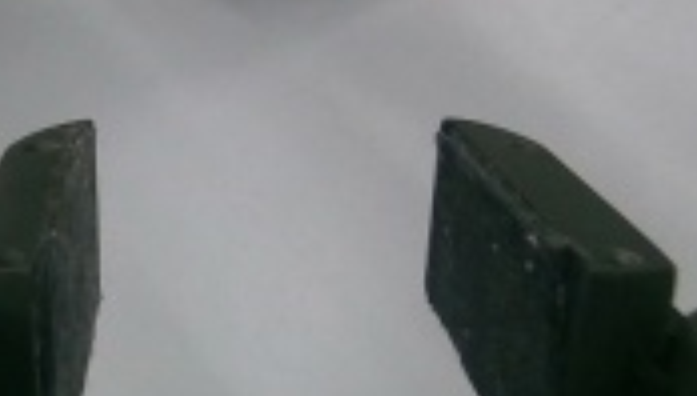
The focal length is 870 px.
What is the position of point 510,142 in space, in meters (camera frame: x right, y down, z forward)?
(0.018, -0.007, 0.103)

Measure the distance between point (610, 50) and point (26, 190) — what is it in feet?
0.641

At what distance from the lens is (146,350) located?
0.694ft

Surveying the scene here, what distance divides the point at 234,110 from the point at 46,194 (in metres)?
0.164

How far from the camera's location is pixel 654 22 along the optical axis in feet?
0.826

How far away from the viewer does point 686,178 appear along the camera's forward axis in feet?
0.740

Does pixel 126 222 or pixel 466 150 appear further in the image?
pixel 126 222

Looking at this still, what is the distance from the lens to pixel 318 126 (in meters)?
0.242

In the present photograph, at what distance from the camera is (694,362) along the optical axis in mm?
74

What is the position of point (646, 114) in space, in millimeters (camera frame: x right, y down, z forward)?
(74, -22, 236)

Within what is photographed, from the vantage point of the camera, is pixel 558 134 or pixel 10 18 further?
pixel 10 18

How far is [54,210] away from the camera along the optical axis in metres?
0.083

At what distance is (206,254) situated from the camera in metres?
0.224

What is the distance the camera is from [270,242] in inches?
8.84

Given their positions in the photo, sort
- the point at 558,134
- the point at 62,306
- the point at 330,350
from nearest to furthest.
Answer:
the point at 62,306 → the point at 330,350 → the point at 558,134

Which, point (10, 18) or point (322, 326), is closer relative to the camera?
point (322, 326)

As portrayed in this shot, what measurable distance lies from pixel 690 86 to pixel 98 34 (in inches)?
6.69

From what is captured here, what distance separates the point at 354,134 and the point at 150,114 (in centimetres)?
6.0

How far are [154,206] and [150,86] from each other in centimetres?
4.2

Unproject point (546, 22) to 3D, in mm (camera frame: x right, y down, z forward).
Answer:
(54, -50, 255)

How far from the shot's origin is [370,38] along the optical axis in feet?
0.844

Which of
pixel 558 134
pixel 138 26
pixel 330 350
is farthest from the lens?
pixel 138 26

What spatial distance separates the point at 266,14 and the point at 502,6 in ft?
0.227
